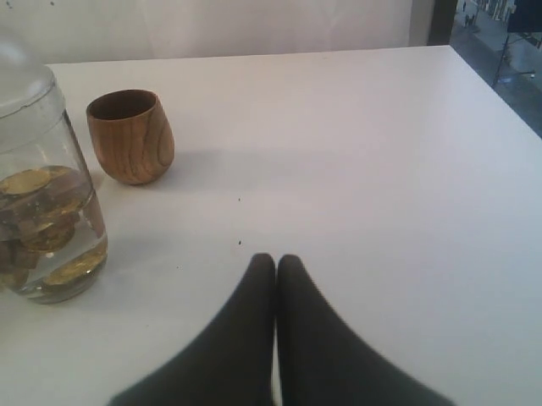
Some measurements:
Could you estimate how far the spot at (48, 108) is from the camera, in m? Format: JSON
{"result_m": 0.249}
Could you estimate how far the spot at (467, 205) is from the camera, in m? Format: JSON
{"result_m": 0.379}
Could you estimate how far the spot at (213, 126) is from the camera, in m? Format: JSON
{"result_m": 0.533}
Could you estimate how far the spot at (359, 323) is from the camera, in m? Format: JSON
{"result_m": 0.286}
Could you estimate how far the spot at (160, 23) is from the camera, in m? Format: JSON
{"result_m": 0.736}
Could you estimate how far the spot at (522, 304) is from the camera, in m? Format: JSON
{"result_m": 0.291}
